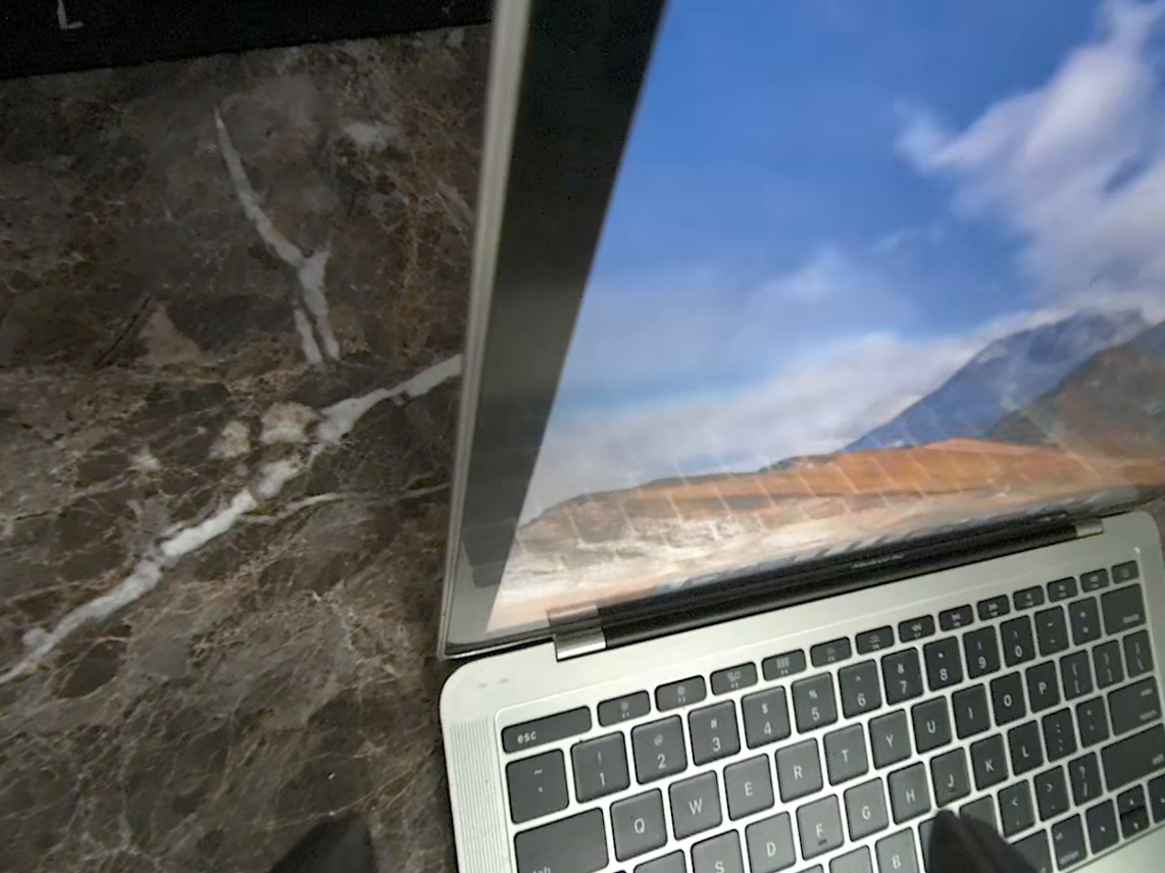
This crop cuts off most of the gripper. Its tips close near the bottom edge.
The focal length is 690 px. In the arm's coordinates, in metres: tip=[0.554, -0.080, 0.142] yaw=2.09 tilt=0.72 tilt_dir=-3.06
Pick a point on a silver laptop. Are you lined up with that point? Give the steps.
Silver laptop: at (988, 183)
Spot straight below the gripper: (517, 713)
Offset right in the picture ≈ 0.026 m
Offset up in the picture ≈ 0.076 m
Picture right, in the arm's axes = (cos(yaw), sin(yaw)) = (cos(2.09), sin(2.09)) = (-0.496, 0.868)
Picture up, in the arm's axes = (-sin(yaw), cos(yaw)) = (-0.868, -0.496)
Move = offset right · picture right + offset up · picture up = 0.026 · (-0.496, 0.868) + 0.076 · (-0.868, -0.496) = (-0.079, -0.015) m
New position = tip + move = (0.554, -0.080) + (-0.079, -0.015) = (0.475, -0.095) m
Length of the move = √((-0.079)² + (-0.015)²) = 0.080 m
Lined up (within 0.02 m)? 0.080 ≥ 0.02, so no
